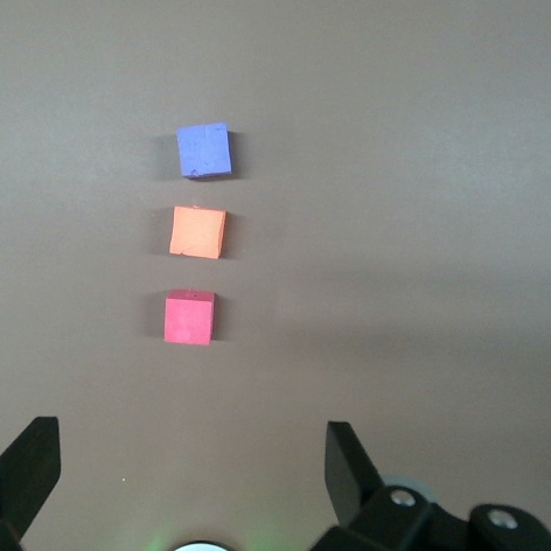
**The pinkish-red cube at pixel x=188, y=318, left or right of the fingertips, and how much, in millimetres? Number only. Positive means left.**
34

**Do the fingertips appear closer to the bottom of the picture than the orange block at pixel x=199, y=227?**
yes

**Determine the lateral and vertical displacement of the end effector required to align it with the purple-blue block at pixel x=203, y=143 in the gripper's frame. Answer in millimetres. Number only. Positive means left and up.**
13, 190

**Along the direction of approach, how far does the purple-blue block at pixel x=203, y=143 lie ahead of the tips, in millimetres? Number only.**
407

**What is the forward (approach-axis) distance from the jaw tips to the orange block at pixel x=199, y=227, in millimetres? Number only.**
414

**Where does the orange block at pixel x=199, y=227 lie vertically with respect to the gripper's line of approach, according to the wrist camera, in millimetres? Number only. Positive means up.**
88

